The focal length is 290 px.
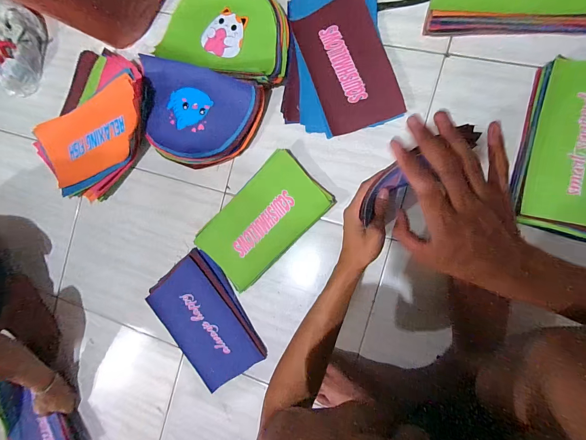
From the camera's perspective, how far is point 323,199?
0.626 m

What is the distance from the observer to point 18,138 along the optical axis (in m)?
0.893

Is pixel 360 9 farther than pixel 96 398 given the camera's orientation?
No

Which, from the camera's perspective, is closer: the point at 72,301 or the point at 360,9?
the point at 360,9

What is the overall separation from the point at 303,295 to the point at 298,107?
1.399 feet

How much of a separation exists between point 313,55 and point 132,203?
0.594 m

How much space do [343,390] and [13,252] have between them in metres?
0.922

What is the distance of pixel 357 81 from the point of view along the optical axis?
62.3cm

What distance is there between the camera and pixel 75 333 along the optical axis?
2.611ft

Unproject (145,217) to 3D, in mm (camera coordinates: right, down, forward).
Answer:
(-401, -7, 778)

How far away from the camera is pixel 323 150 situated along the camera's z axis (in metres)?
0.640

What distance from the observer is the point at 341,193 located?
0.631m

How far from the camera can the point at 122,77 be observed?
70.2 cm

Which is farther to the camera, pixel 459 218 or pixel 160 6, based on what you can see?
pixel 160 6

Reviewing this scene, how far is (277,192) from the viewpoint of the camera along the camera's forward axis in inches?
25.41

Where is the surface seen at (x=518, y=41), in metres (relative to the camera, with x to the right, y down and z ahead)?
(0.440, -0.349, 0.559)

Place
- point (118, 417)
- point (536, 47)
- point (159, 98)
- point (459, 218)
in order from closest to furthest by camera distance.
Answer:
point (459, 218) < point (536, 47) < point (159, 98) < point (118, 417)

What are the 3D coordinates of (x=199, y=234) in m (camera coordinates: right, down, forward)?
(-0.218, 0.034, 0.667)

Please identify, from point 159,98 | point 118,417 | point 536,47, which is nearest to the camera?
point 536,47

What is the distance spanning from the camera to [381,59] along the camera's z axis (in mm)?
622

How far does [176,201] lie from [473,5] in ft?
2.573

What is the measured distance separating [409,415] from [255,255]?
0.438m

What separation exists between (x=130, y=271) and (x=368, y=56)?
798 millimetres
